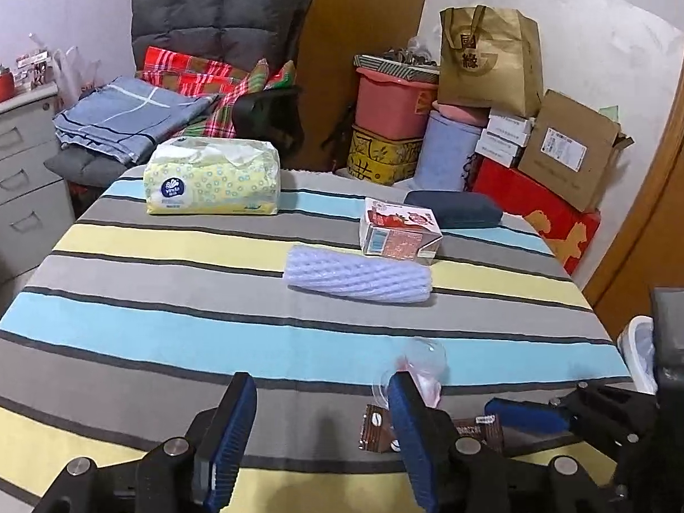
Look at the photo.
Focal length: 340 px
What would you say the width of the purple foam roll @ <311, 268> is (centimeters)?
About 3.1 centimeters.

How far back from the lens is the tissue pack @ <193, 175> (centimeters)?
About 28.0 centimeters.

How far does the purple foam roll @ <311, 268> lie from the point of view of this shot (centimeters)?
About 23.6 centimeters.

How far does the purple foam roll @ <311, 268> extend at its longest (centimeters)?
About 10.9 centimeters.

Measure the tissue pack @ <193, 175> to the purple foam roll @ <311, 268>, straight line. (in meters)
About 0.147 meters.

